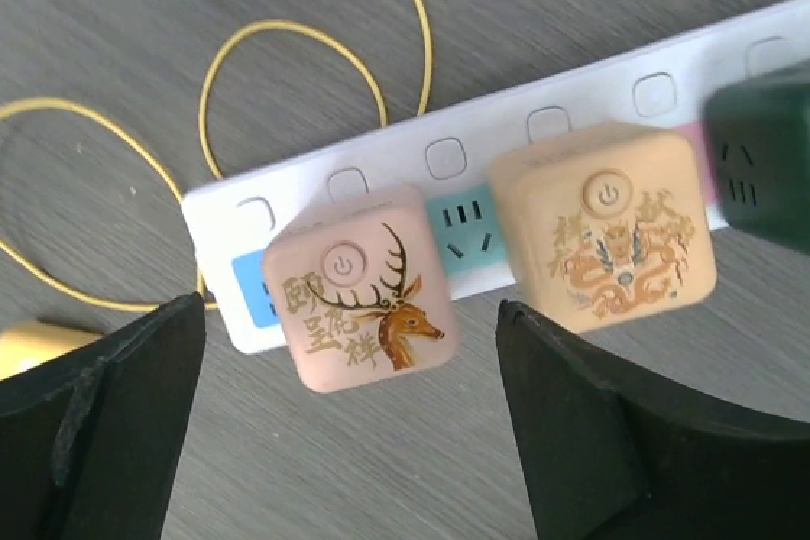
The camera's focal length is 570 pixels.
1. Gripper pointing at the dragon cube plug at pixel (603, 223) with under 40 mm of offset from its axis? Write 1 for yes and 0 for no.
0
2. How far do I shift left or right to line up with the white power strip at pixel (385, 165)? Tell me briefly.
Estimate: 14 mm to the right.
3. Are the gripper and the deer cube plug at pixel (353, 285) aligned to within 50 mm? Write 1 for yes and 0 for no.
1
